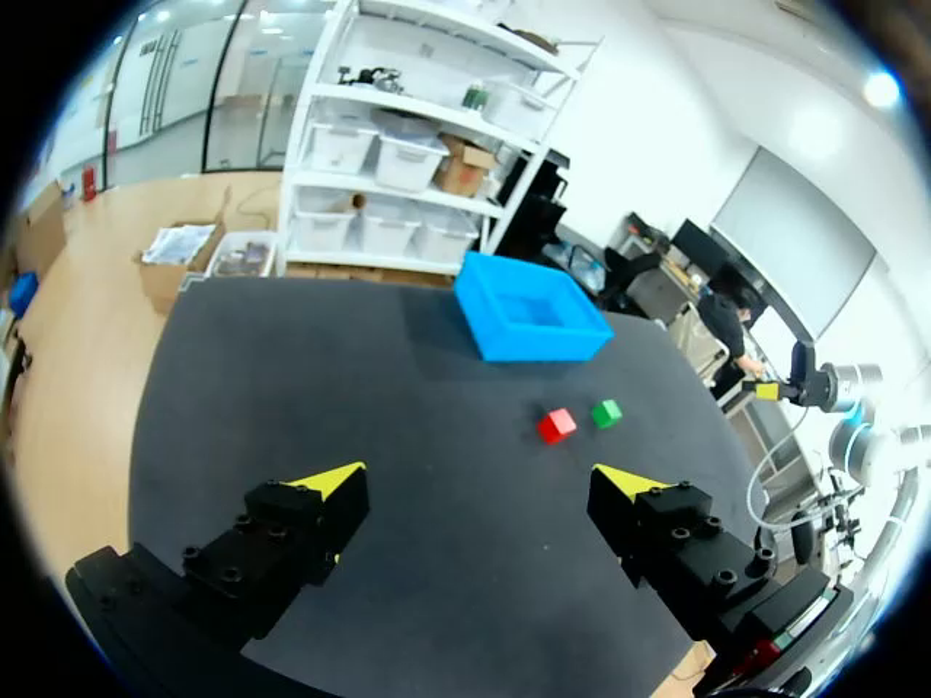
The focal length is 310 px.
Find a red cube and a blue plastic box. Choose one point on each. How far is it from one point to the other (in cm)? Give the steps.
Red cube: pixel (556, 425), depth: about 34.7 cm
Blue plastic box: pixel (531, 342), depth: about 41.4 cm
Difference across the image: about 10.2 cm
Depth difference = 41.4 - 34.7 = 6.7 cm
Total distance = sqrt(difference across the image^2 + depth difference^2) = sqrt(10.2^2 + 6.7^2) = 12.2 cm
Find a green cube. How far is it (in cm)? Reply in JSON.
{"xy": [607, 415], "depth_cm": 40.7}
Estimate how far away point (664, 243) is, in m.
2.477
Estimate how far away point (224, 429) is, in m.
0.199
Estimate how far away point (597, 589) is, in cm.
24.3
